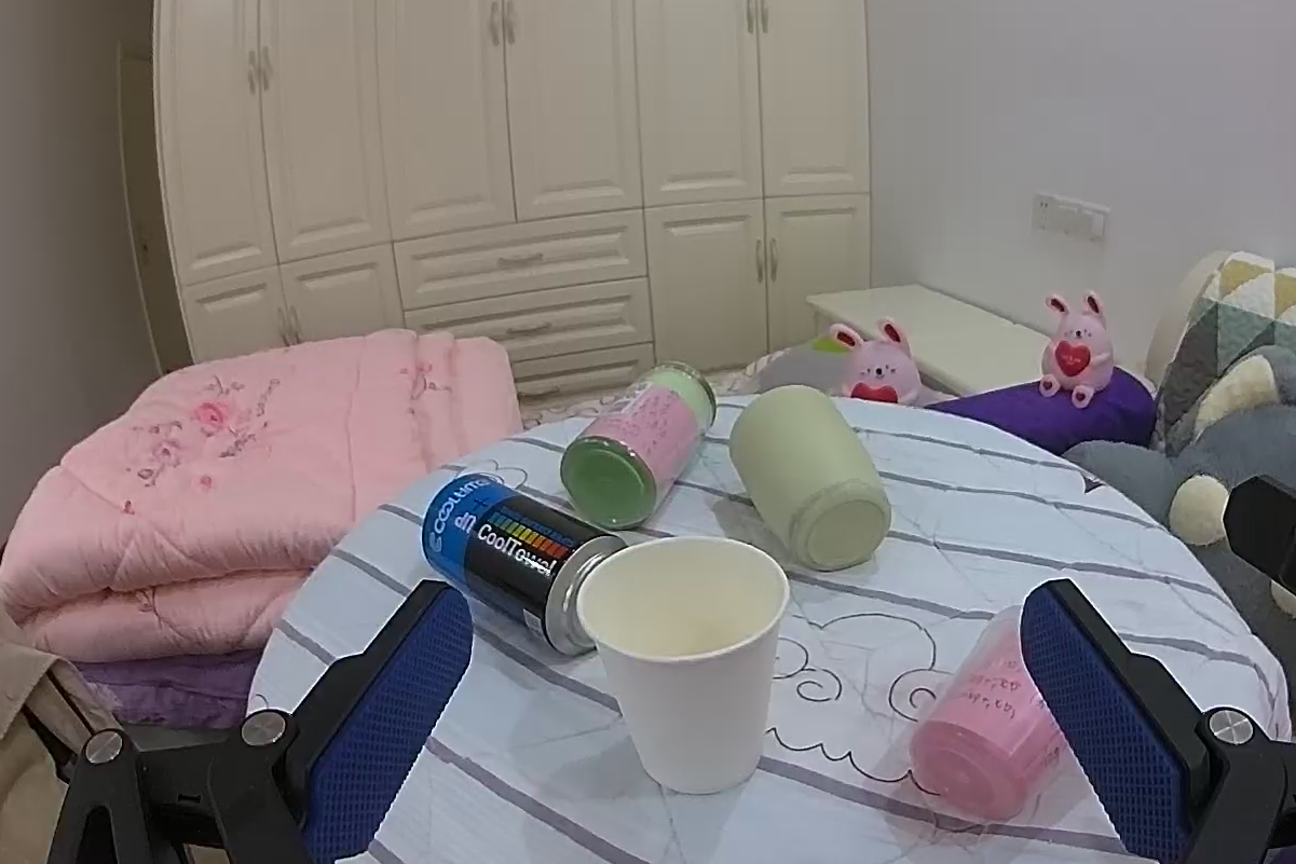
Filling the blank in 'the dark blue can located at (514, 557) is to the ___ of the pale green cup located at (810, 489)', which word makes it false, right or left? right
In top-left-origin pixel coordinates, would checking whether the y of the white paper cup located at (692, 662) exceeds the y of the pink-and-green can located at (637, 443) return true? yes
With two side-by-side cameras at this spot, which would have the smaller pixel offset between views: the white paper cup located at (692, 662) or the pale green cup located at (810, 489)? the pale green cup
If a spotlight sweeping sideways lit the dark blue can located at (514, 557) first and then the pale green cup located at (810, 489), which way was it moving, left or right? right
